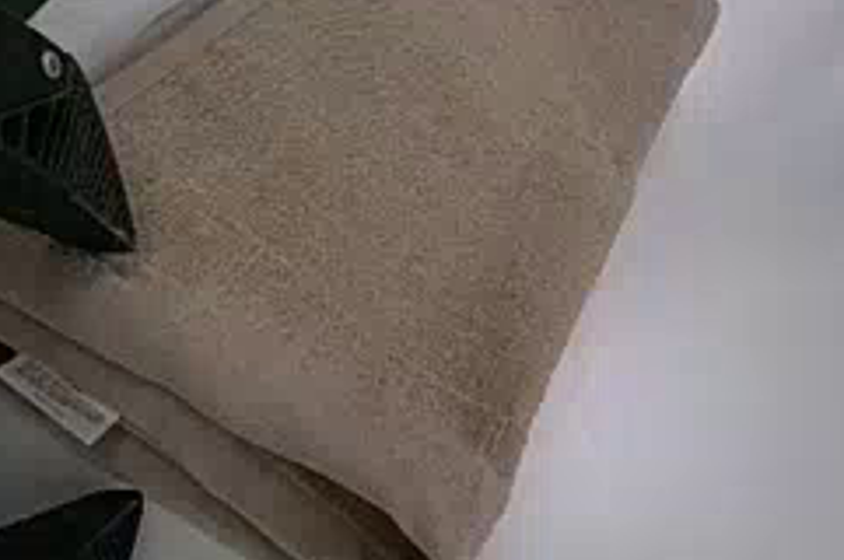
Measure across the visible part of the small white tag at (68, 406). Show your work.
True size ≈ 2.8 cm
Endpoints: (5, 364), (104, 430)
Size in pixels = √((104 − 5)² + (430 − 364)²) = 119 px
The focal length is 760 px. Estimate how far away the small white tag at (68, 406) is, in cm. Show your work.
Depth = focal length × true size ÷ size in pixels = 760 × 2.8 ÷ 119 = 17.9 cm
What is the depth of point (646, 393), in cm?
31.3
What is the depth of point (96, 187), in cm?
17.4
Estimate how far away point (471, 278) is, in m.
0.259
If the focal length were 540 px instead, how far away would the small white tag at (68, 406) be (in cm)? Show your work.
Depth = focal length × true size ÷ size in pixels = 540 × 2.8 ÷ 119 = 12.7 cm
